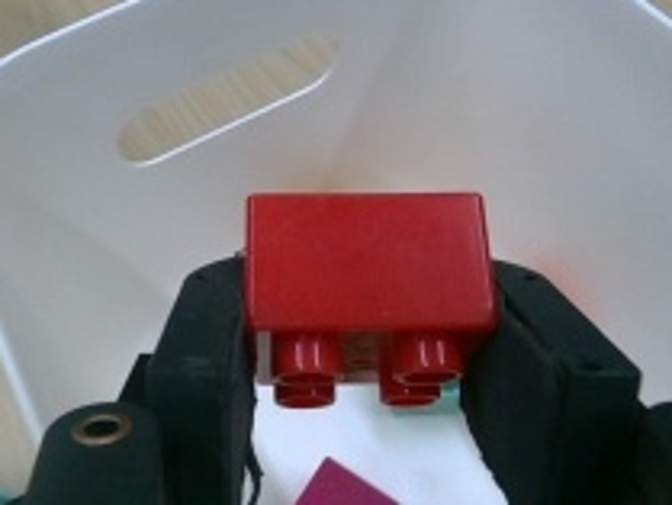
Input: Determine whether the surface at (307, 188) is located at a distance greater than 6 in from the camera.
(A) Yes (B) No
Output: A
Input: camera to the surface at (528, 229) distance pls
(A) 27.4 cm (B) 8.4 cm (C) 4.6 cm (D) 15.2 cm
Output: A
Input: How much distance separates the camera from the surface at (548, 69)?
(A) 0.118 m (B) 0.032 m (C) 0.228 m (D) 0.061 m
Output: C
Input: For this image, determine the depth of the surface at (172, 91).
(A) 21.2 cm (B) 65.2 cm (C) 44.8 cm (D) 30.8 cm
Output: A
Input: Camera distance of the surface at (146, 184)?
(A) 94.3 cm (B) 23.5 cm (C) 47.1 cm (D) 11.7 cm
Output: B
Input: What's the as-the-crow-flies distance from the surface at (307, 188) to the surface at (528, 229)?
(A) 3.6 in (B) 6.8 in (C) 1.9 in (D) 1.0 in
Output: A
